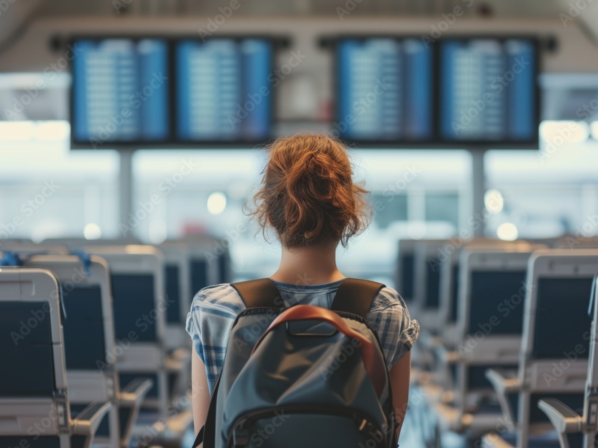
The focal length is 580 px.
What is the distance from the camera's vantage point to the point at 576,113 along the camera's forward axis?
507 centimetres

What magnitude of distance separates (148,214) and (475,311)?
10.8 ft

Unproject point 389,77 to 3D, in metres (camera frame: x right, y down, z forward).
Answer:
(0.71, -1.14, 4.52)

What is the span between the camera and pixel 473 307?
8.80ft

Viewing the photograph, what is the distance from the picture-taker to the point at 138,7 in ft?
16.2

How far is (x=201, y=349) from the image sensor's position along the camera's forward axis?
1.22m

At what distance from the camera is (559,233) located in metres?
5.50

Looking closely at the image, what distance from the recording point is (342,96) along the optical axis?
177 inches

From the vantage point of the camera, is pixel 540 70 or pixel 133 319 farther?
pixel 540 70

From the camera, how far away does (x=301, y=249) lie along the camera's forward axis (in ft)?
3.94

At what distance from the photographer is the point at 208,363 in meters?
1.22

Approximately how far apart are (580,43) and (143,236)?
4074 millimetres

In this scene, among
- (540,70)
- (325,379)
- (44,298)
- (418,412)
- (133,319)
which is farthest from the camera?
(540,70)

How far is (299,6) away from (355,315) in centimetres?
449

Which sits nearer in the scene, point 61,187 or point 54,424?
point 54,424

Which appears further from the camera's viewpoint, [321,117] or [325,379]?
[321,117]

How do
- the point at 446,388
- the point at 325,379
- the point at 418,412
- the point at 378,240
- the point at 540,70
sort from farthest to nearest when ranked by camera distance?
the point at 378,240
the point at 540,70
the point at 418,412
the point at 446,388
the point at 325,379

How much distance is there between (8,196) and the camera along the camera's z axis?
217 inches

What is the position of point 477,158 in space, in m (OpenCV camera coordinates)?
(1.50, -0.55, 4.86)

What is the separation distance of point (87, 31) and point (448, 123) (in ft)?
9.51

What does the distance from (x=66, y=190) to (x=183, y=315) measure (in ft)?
12.0

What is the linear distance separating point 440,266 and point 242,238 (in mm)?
2312

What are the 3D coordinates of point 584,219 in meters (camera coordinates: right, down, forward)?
(2.74, -0.04, 5.53)
